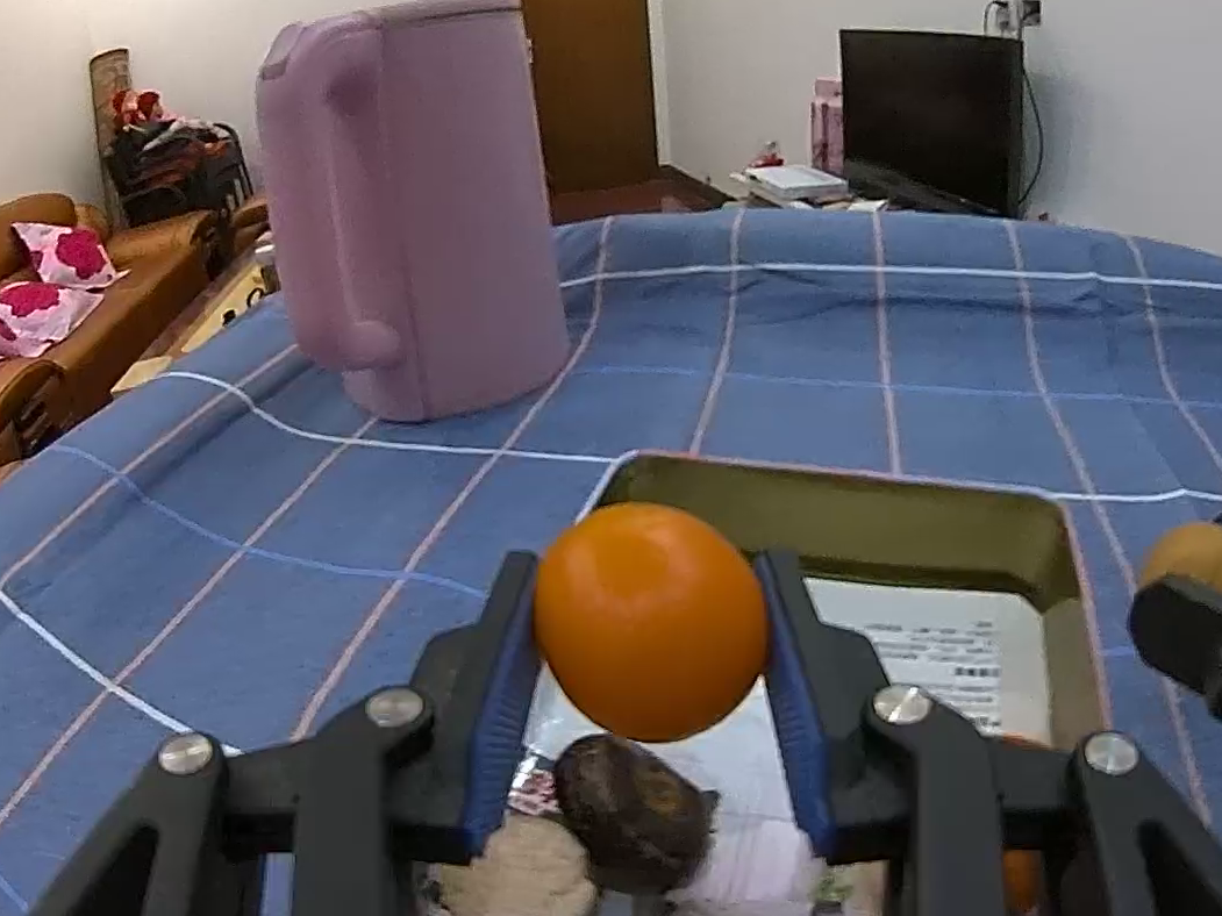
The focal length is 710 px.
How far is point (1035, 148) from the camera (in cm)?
151.1
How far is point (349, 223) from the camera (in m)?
0.317
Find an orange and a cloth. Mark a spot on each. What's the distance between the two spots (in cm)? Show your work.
Orange: pixel (645, 602), depth ≈ 9.7 cm
Cloth: pixel (233, 555), depth ≈ 26.3 cm
Difference across the image ≈ 18.3 cm
Depth difference = 26.3 - 9.7 = 16.6 cm
Total distance = √(difference across the image² + depth difference²) = √(18.3² + 16.6²) = 24.7 cm
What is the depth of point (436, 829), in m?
0.064
